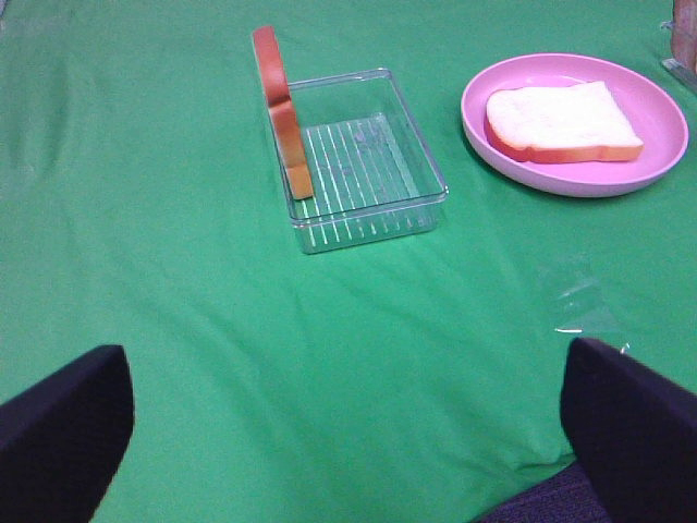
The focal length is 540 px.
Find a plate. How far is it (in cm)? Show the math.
Location: (657, 119)
Opposite edges: (463, 125), (686, 125)
Span in the image = 686 - 463 = 223 px
Physical span ≈ 21.0 cm
Distance from the camera = focal length · physical span / span in the image = 540 · 21.0 / 223 = 50.9 cm
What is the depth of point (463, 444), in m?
0.354
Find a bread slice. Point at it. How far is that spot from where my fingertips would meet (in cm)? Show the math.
Where the fingertips would meet: at (346, 379), depth ≈ 12.1 cm
Bread slice: at (570, 124), depth ≈ 52.0 cm
Ahead = object depth - fingertip depth = 52.0 - 12.1 = 39.9 cm
Right of the fingertips ≈ 21.5 cm
Down from the fingertips ≈ -14.0 cm
Straight-line distance = √(ahead² + right² + down²) = √(39.9² + 21.5² + (-14.0)²) = 47.4 cm
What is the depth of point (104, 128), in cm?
58.3
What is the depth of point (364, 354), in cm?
39.8
